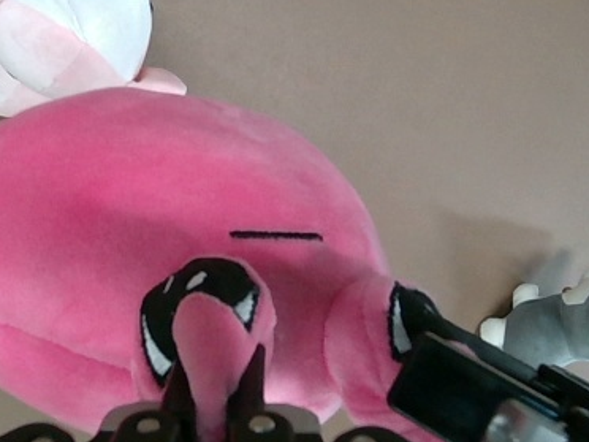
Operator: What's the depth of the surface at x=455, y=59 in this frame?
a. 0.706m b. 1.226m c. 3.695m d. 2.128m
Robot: a
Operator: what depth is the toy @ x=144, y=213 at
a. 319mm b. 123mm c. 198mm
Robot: c
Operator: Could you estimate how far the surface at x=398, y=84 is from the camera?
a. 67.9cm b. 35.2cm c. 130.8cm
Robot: a
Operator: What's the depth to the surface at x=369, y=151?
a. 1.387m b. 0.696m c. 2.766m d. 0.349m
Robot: b
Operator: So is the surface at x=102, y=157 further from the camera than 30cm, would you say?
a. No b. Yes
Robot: a
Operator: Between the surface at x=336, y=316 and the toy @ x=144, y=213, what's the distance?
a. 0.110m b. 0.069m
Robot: b
